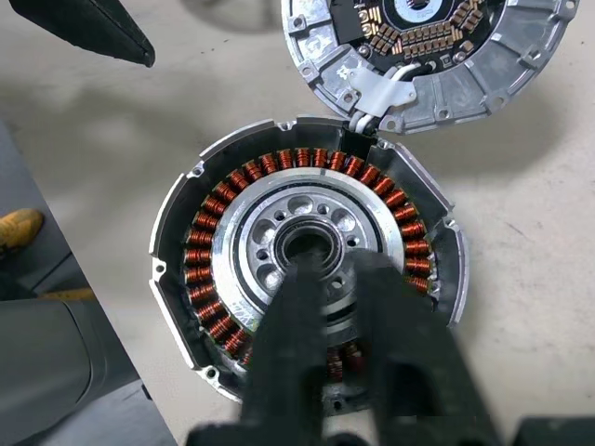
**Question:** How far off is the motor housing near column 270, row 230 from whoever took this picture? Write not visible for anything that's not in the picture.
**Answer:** Roughly 11.5 centimetres.

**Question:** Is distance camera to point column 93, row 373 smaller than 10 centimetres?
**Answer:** No.

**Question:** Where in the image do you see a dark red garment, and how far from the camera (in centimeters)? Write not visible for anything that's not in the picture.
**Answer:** not visible

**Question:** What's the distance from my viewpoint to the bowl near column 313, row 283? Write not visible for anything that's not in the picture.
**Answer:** not visible

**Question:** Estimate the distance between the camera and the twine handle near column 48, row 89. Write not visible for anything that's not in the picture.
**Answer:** not visible

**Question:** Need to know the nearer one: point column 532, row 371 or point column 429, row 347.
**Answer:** Point column 429, row 347.

